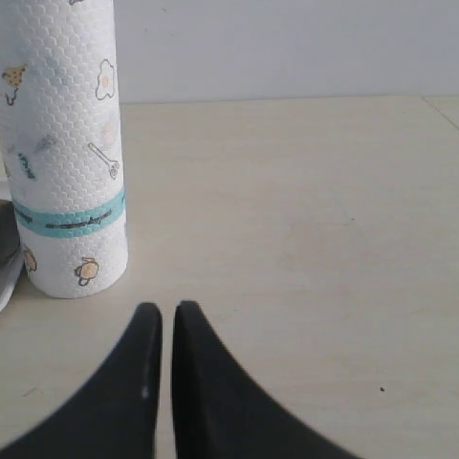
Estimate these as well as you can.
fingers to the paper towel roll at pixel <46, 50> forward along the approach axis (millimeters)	177
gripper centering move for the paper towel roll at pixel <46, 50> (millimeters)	67 to the left, 63 up
